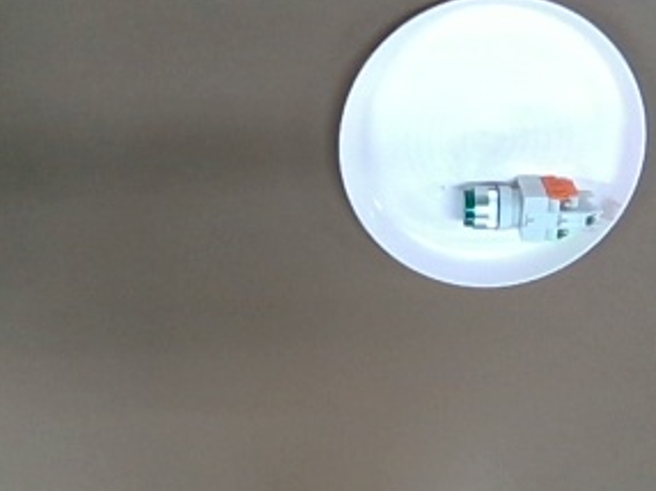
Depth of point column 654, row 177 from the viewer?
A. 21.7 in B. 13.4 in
A.
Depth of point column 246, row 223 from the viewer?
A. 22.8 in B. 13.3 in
A.
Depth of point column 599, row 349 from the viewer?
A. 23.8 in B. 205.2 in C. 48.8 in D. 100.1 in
A.
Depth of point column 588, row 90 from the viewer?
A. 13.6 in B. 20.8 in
B.
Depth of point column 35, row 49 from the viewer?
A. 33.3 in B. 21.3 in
B.
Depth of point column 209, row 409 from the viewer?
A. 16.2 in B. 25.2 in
B.
